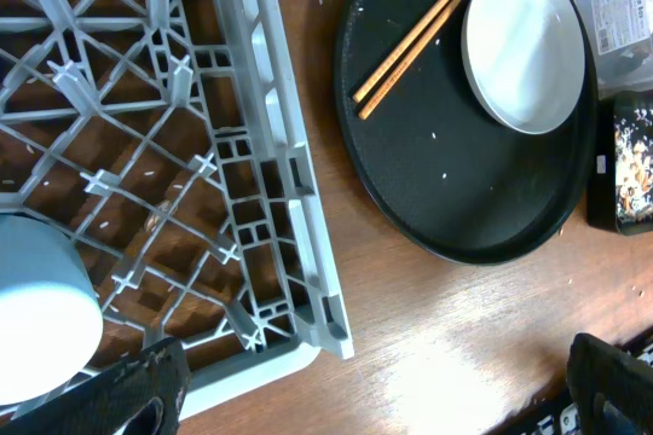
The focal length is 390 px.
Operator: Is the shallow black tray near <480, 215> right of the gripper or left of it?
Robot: Right
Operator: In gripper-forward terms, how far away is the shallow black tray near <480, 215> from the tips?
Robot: 12.8 inches
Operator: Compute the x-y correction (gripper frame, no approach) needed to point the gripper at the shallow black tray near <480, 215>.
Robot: Right 4.4 inches / down 4.6 inches
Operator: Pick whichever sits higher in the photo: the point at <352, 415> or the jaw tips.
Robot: The jaw tips
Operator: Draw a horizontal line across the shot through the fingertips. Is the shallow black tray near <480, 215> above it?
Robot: Yes
